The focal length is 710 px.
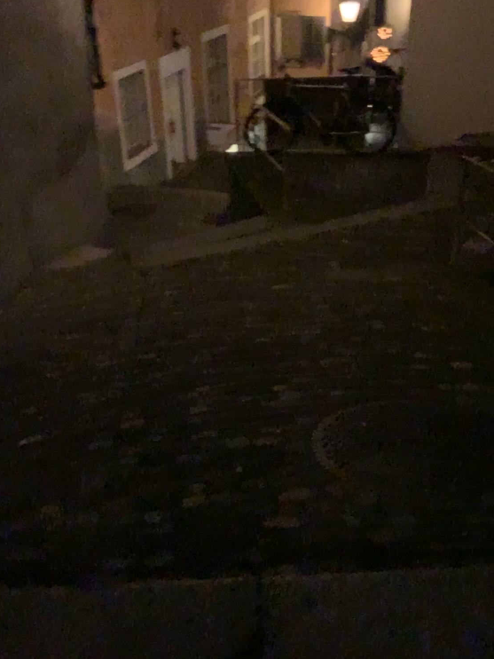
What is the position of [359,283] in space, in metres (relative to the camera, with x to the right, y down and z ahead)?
(0.74, -0.30, 4.65)

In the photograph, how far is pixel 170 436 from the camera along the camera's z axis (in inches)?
111

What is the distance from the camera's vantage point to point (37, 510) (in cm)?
234

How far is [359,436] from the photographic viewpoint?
2.73m

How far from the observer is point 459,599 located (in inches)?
70.1

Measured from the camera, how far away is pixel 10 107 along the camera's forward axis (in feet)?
15.6

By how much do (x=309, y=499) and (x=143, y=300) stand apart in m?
2.51

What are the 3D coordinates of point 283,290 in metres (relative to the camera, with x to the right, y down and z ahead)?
(0.24, -0.26, 4.63)

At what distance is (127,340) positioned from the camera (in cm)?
388

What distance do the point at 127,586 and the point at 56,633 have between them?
209 mm

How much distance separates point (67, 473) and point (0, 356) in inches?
51.2

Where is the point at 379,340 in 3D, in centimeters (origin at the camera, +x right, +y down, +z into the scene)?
(68, 5, 366)

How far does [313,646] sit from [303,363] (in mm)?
1851

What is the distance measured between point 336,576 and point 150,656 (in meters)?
0.51

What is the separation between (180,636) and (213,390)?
1.56m

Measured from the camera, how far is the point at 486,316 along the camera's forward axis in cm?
395

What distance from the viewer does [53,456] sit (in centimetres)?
269

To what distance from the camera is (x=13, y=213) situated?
15.7 ft
